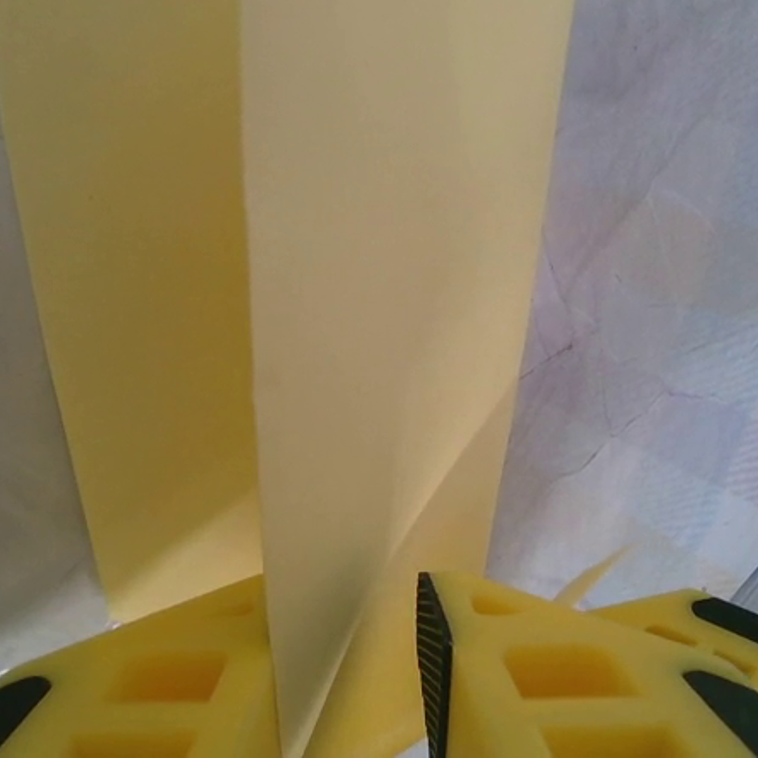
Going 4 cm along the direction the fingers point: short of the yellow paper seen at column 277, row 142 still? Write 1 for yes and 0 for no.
0
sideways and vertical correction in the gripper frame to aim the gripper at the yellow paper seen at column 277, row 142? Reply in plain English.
The sideways and vertical offset from the gripper's axis to the yellow paper seen at column 277, row 142 is 1.1 cm to the left and 5.8 cm up.
